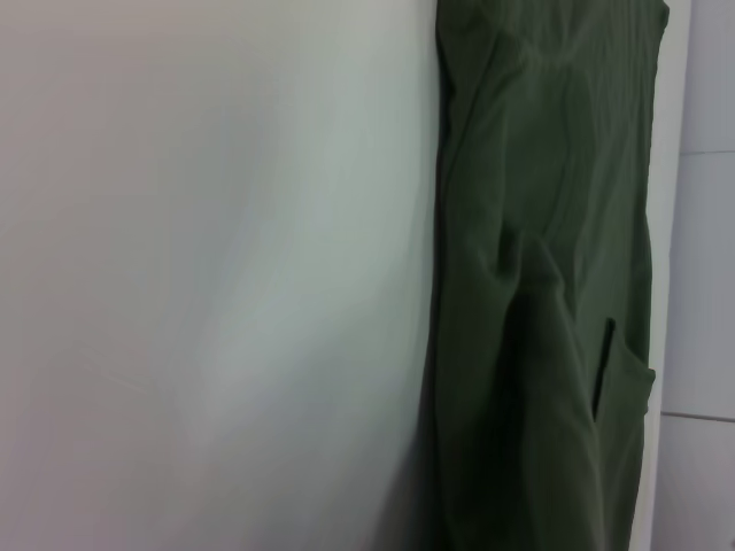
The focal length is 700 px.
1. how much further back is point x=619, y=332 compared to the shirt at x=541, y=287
Approximately 29.1 centimetres
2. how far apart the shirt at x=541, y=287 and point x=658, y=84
Approximately 59.9 centimetres
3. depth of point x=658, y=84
Approximately 73.6 centimetres
